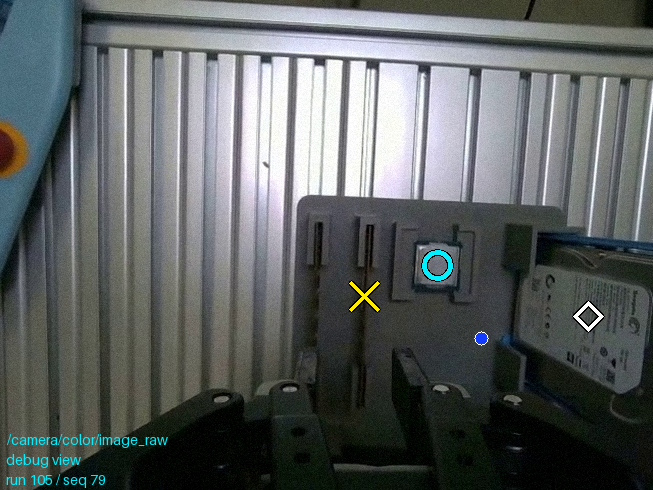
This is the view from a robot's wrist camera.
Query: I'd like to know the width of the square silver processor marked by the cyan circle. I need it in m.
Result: 0.033
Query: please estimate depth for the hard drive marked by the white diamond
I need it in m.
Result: 0.231
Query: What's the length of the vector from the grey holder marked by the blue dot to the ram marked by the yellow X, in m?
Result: 0.098
